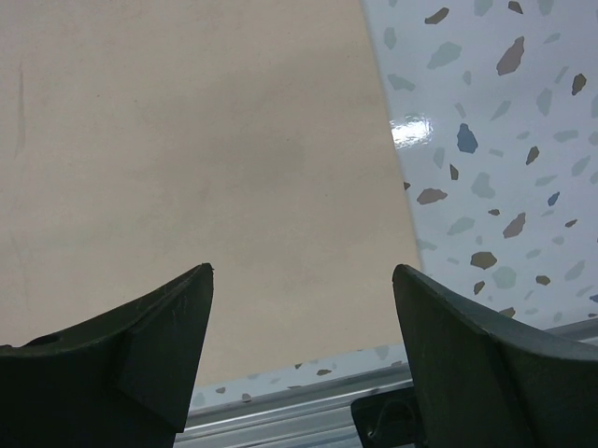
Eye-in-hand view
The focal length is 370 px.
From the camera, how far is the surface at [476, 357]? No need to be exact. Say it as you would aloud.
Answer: Seventy-eight millimetres.
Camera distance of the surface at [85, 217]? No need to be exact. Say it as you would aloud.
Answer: Two hundred fifty-four millimetres.
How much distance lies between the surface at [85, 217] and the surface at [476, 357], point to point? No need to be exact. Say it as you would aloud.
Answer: Two hundred sixty-two millimetres.
